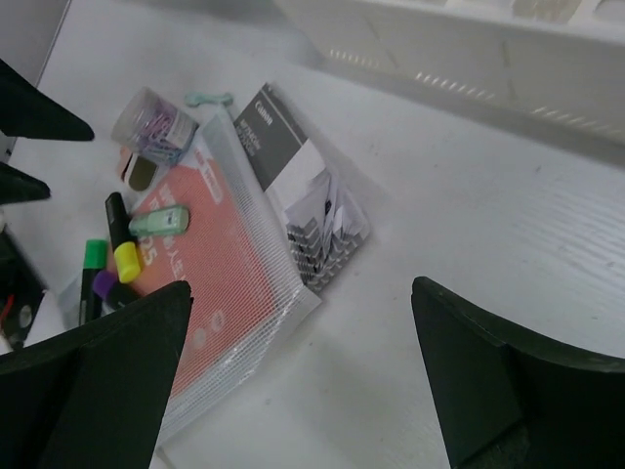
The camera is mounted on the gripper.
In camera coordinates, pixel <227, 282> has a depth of 12 in.
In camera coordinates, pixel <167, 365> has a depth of 5 in.
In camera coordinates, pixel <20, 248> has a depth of 22 in.
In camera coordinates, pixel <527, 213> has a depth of 9 in.
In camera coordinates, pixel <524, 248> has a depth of 9 in.
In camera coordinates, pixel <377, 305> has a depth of 10 in.
